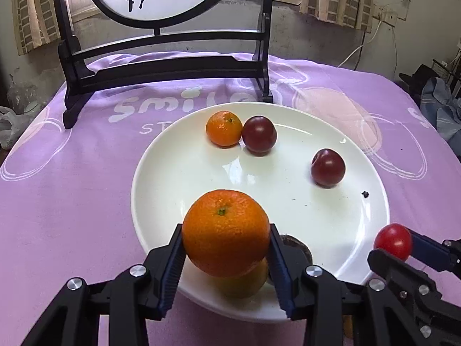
Input: Depth from the camera, the large orange mandarin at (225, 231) as reference: is the dark wooden screen stand at (83, 81) farther or closer?
Output: Farther.
Input: Given the large orange mandarin, is the white plate at (338, 223) left or right of it in the image?
Output: Right.
Input: Is the large orange mandarin wider than 0.02 m across?
Output: Yes.
